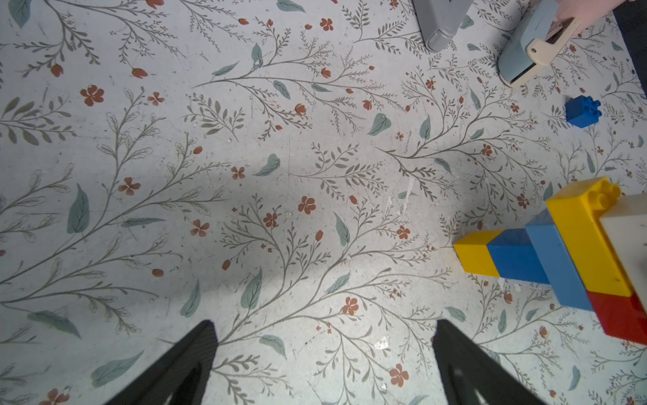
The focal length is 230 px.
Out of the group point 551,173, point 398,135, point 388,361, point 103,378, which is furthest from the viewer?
point 551,173

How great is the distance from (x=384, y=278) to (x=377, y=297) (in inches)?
0.71

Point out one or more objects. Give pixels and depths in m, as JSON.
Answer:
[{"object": "table", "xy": [280, 140], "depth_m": 0.222}]

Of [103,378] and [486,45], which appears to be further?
[486,45]

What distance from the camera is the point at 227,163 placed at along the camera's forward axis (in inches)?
8.09

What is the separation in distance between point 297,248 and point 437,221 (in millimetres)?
157

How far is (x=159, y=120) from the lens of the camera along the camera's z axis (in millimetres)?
198

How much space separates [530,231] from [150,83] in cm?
33.4

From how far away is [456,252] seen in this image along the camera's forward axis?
24.9 cm

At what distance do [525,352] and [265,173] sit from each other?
1.084 feet

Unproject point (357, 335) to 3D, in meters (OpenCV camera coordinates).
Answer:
(0.031, 0.113, 0.206)

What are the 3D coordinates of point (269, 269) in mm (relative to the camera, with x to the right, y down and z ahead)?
(-46, 54, 197)

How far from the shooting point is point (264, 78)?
23.0 cm

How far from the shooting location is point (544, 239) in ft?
0.54

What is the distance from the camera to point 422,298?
0.749 feet

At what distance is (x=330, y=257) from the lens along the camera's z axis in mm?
213

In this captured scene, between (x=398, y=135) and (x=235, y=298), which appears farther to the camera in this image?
(x=398, y=135)

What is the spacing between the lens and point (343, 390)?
0.19 meters
